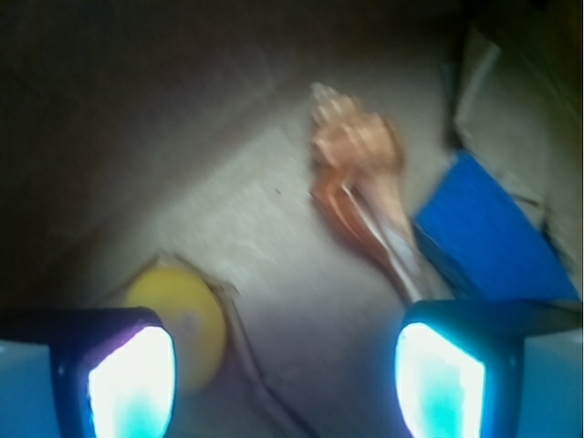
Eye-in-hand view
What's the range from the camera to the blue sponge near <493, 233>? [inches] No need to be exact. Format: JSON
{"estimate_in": 4}
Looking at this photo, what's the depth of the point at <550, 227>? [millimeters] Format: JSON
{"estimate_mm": 99}
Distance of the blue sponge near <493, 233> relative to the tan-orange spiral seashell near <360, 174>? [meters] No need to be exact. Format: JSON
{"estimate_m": 0.05}
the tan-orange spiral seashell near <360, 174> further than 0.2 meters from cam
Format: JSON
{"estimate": false}
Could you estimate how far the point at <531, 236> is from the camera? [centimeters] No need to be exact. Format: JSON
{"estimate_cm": 9}
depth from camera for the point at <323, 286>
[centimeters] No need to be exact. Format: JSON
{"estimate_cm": 10}
